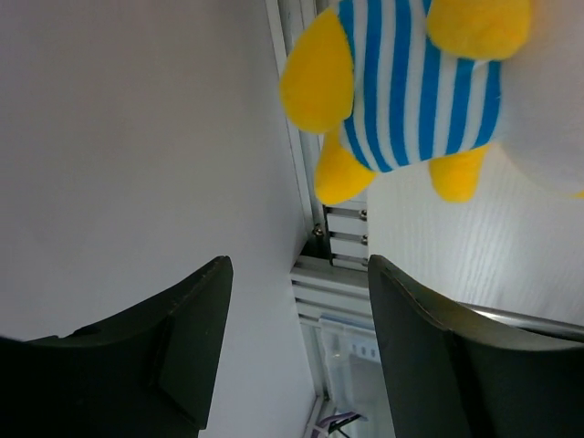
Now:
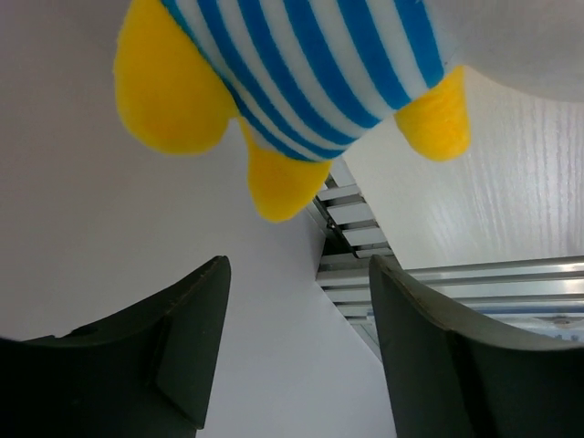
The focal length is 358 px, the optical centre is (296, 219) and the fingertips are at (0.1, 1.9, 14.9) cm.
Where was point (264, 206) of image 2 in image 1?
[319, 190]
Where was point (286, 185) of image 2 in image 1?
[342, 180]
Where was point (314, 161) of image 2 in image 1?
[371, 169]
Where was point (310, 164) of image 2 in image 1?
[366, 170]
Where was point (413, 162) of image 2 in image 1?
[418, 200]
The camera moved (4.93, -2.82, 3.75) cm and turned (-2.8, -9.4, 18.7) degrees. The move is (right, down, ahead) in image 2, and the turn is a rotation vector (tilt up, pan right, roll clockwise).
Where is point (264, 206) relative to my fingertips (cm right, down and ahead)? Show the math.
Same point in image 1: (319, 190)
Lens distortion: small
Corrected for the turn = (319, 190) rotated by (2.8, 9.4, -18.7) degrees = (365, 156)
Shift in x = 365 - 264 = 101 px
Pixels from centre = 365 - 296 = 69 px
Depth = (focal length · move right - pixels from centre · move ahead) / shift = (358 · 4.93 - 69 · 3.75) / 101 = (1764.94 - 258.75) / 101 = 1506.19 / 101 = 14.9 cm
Right of the camera = (x - centre x) · depth / focal length = (264 - 296) · 14.9 / 358 = -1.3 cm
Down from the camera = (y - centre y) · depth / focal length = (206 - 219) · 14.9 / 358 = -0.5 cm
From the fingertips = (right, down, depth) - fingertips = (-1.3, -0.5, 14.9) - (0.1, 1.9, 14.9) = (-1.4, -2.4, 0.0) cm
Would closing now pinch that exact spot? no
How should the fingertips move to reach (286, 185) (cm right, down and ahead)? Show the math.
Same point in image 1: (342, 180)
Lens distortion: small
Corrected for the turn = (342, 180) rotated by (2.8, 9.4, -18.7) degrees = (384, 138)
Shift in x = 384 - 286 = 98 px
Pixels from centre = 384 - 296 = 88 px
Depth = (focal length · move right - pixels from centre · move ahead) / shift = (358 · 4.93 - 88 · 3.75) / 98 = (1764.94 - 330) / 98 = 1434.94 / 98 = 14.6 cm
Right of the camera = (x - centre x) · depth / focal length = (286 - 296) · 14.6 / 358 = -0.4 cm
Down from the camera = (y - centre y) · depth / focal length = (185 - 219) · 14.6 / 358 = -1.4 cm
From the fingertips = (right, down, depth) - fingertips = (-0.4, -1.4, 14.6) - (0.1, 1.9, 14.9) = (-0.5, -3.3, -0.3) cm
Would closing now pinch that exact spot? no
